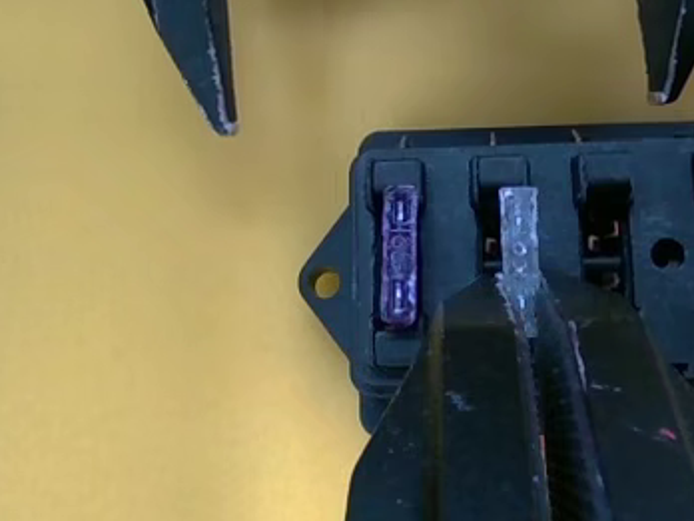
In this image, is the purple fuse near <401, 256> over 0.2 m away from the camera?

No.

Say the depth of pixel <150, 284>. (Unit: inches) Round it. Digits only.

6

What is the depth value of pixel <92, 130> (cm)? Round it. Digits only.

15

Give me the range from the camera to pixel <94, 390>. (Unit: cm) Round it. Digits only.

14

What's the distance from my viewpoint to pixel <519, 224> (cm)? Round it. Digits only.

10

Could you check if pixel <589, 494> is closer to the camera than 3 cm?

No.

